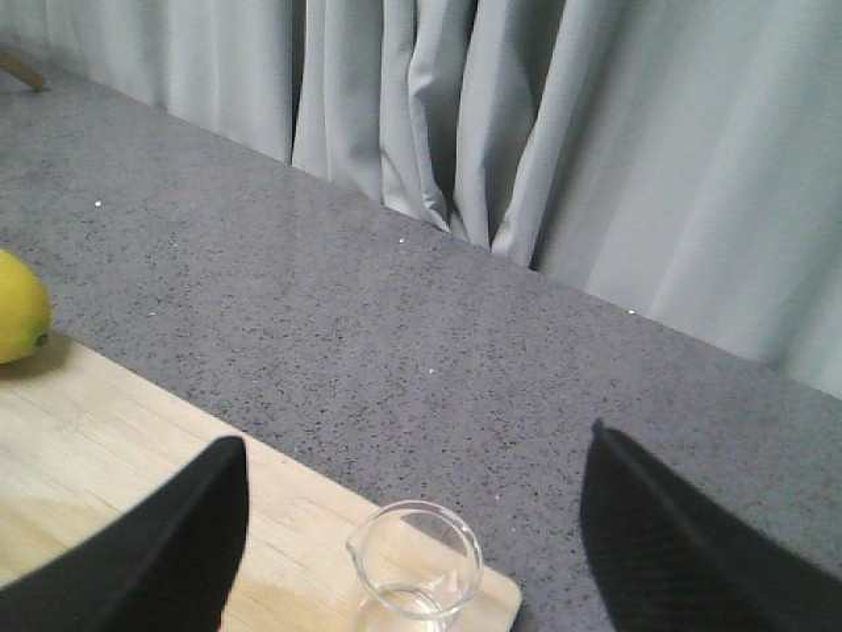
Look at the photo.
What's the lateral misalignment of the lemon relative to the jaws in millimetres?
=> 213 left
